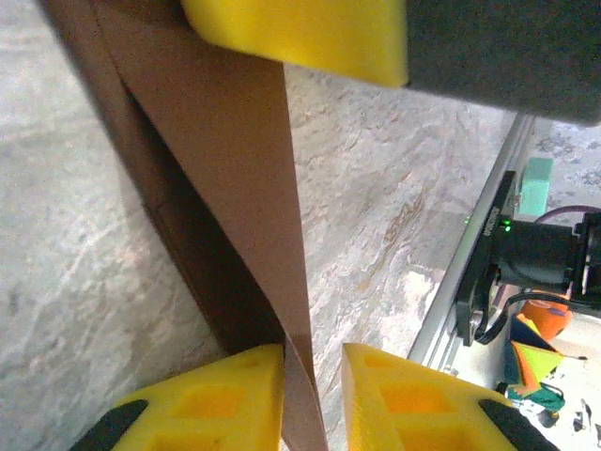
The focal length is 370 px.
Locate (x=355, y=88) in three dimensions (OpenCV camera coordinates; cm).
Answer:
(1.6, -4.5, 12.0)

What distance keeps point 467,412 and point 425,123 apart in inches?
5.76

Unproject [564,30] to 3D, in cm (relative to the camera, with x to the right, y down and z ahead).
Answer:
(3.2, -2.4, 4.5)

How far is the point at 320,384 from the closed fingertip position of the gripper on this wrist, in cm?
4.3

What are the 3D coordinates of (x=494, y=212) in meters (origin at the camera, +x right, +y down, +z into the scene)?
(0.182, -0.013, 0.352)

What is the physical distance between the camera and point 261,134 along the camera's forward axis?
83 mm

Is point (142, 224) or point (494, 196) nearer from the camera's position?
point (142, 224)

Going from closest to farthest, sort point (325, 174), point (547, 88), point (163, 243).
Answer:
1. point (547, 88)
2. point (163, 243)
3. point (325, 174)

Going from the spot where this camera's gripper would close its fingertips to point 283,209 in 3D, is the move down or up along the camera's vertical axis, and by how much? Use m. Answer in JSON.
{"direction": "up", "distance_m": 0.039}

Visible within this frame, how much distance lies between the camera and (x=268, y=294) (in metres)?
0.085

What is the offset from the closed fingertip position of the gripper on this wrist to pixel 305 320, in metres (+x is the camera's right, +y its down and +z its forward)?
(-0.001, -0.010, 0.003)

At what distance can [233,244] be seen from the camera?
77mm

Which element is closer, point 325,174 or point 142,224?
point 142,224

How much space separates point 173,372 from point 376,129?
0.104 meters

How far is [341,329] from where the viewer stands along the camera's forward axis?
0.446 ft

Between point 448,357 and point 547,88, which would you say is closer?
point 547,88

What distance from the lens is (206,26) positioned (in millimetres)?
60

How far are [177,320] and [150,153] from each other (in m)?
0.034

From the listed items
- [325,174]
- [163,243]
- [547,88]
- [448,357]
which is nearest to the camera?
[547,88]

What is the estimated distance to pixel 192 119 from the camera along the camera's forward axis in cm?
6.9

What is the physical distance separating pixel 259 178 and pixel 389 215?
3.45 inches

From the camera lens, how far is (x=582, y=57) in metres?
0.046

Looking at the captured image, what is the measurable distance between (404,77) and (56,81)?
0.162ft

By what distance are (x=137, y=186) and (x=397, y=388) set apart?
0.201 feet

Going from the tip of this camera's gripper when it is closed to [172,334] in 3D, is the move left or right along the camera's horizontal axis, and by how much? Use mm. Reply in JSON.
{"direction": "left", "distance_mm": 29}

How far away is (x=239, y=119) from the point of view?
78 millimetres

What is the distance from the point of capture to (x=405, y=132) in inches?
6.25
